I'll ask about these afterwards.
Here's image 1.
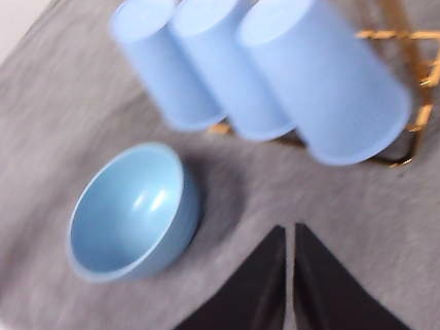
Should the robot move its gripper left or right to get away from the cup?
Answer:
left
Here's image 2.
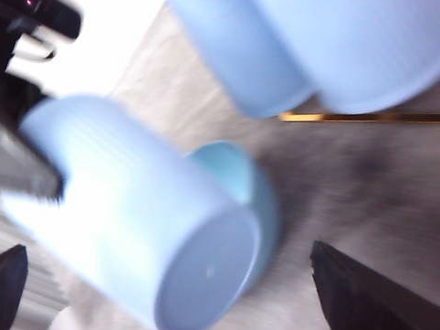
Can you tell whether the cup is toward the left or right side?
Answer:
left
